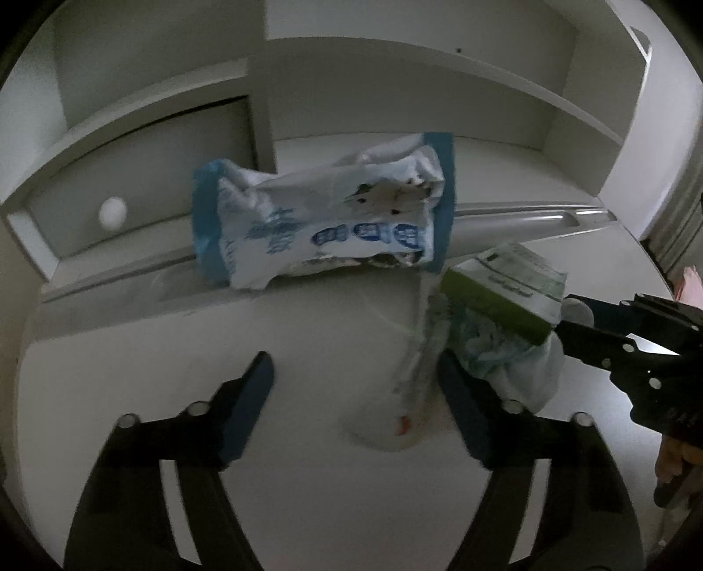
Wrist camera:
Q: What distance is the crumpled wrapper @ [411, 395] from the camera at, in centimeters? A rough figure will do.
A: Around 12 cm.
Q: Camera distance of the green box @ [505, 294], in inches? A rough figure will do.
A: Around 4 in.
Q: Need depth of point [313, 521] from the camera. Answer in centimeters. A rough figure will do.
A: Around 8 cm.
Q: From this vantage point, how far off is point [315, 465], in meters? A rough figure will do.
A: Around 0.10 m.
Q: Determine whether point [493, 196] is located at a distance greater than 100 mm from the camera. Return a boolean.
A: True
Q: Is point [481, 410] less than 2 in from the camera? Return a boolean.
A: False
